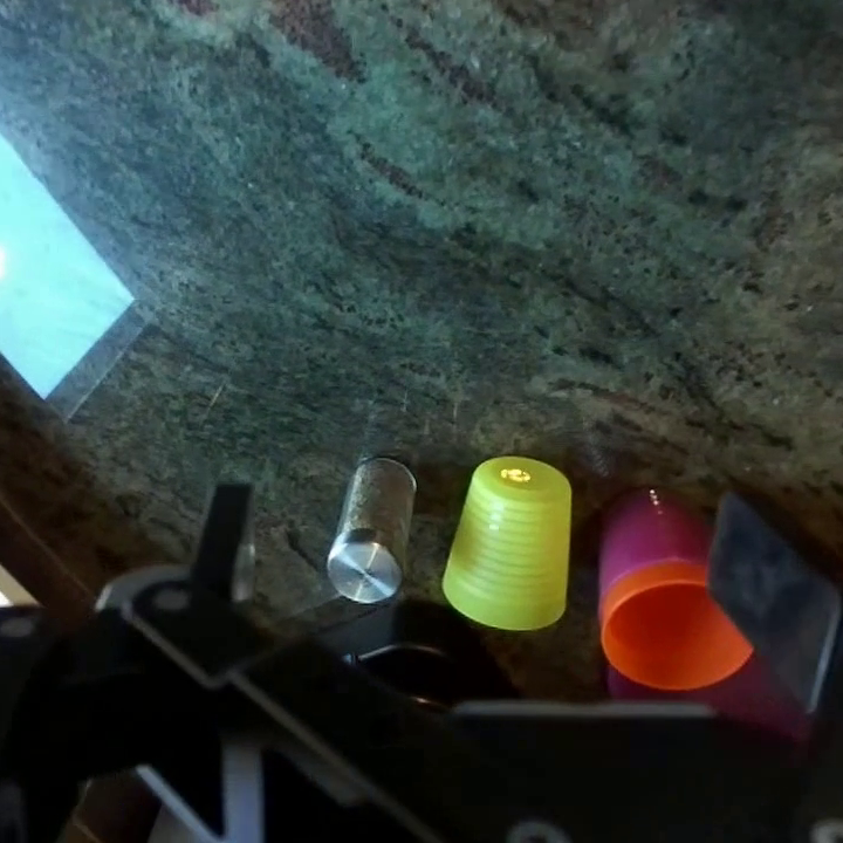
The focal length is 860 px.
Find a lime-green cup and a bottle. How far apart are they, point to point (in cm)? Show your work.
Lime-green cup: pixel (511, 543), depth ≈ 49.6 cm
Bottle: pixel (376, 521), depth ≈ 49.5 cm
Gap across the image ≈ 7.9 cm
Depth gap = 49.6 - 49.5 = 0.1 cm
Total distance = √(gap across the image² + depth gap²) = √(7.9² + 0.1²) = 7.9 cm
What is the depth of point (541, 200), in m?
0.45
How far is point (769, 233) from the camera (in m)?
0.44
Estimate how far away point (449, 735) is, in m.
0.08
